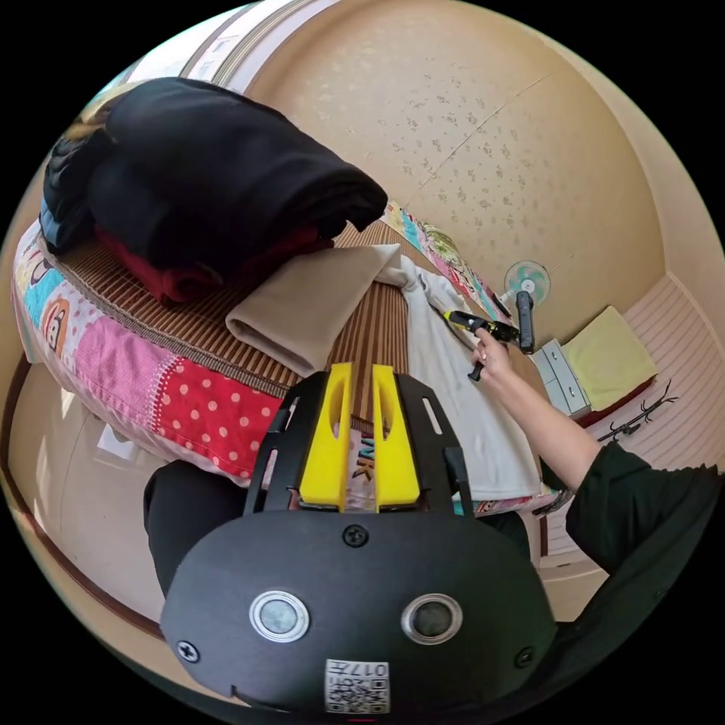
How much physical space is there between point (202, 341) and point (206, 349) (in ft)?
0.043

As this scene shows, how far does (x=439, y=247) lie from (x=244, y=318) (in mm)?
1525

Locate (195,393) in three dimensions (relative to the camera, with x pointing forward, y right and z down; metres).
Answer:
(0.177, -0.174, 0.025)

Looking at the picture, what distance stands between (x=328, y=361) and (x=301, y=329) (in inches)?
2.30

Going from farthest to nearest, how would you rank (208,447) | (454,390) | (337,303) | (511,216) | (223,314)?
1. (511,216)
2. (454,390)
3. (337,303)
4. (223,314)
5. (208,447)

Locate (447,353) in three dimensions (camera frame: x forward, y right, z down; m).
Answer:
(0.508, 0.206, -0.039)

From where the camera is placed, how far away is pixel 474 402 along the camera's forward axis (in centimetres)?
47.4

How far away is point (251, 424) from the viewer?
0.198 meters

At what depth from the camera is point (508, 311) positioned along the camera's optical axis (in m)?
1.684

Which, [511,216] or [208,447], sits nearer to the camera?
[208,447]

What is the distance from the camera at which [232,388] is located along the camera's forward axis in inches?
7.88

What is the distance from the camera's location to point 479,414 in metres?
0.465

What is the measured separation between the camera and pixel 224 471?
184 mm

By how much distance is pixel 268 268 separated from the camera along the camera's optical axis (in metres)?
0.314

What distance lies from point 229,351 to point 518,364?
4.435ft

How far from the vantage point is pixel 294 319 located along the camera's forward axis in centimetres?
26.2

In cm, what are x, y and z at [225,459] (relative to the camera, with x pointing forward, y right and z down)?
(18.2, -14.5, 9.4)

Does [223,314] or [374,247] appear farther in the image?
[374,247]

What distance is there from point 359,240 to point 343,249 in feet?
0.769

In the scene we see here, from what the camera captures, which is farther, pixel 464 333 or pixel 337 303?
pixel 464 333

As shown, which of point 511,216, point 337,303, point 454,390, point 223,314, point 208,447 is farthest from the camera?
point 511,216

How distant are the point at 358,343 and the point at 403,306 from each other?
246mm

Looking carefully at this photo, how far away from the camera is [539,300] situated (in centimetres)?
148.9
